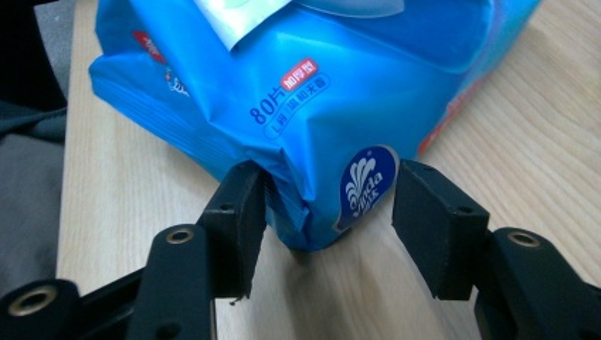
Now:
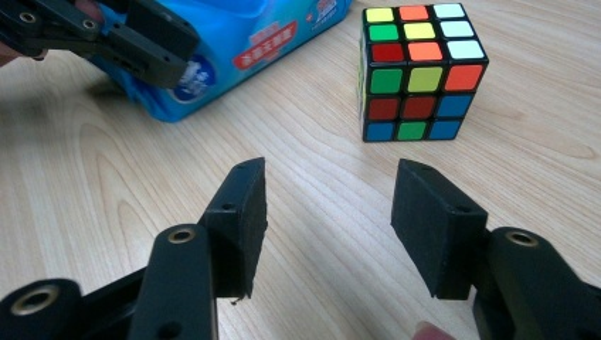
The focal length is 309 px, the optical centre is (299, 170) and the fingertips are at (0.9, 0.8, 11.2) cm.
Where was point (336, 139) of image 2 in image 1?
[578, 129]
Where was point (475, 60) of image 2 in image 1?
out of view
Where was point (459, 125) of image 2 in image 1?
out of view
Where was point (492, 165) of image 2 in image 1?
out of view
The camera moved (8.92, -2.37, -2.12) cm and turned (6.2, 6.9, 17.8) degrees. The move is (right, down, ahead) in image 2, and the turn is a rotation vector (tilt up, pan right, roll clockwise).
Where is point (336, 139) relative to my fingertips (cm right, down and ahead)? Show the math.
In image 1: (578, 129)
Lens distortion: small
Corrected for the turn = (578, 129) rotated by (-6.2, -6.9, -17.8) degrees = (495, 96)
Shift in x = 495 - 336 = 159 px
Pixels from centre = 495 - 299 = 196 px
Depth = (focal length * move right - pixels from centre * move ahead) / shift = (309 * 8.92 - 196 * (-2.12)) / 159 = (2756.28 - (-415.52)) / 159 = 3171.8 / 159 = 19.9 cm
Right of the camera = (x - centre x) * depth / focal length = (336 - 299) * 19.9 / 309 = 2.4 cm
Down from the camera = (y - centre y) * depth / focal length = (139 - 170) * 19.9 / 309 = -2.0 cm
Offset = (right, down, depth) - fingertips = (2.4, -2.0, 19.9) - (0.9, 0.8, 11.2) = (1.5, -2.8, 8.7) cm
Between the fingers? no
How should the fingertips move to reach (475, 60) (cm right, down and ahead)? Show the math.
In image 1: out of view, so can't triangulate
Depth ~ 14.1 cm
Right of the camera = (x - centre x) * depth / focal length = (475 - 299) * 14.1 / 309 = 8.0 cm
Down from the camera = (y - centre y) * depth / focal length = (60 - 170) * 14.1 / 309 = -5.0 cm
Offset = (right, down, depth) - fingertips = (8.0, -5.0, 14.1) - (0.9, 0.8, 11.2) = (7.1, -5.8, 2.9) cm
Between the fingers? no
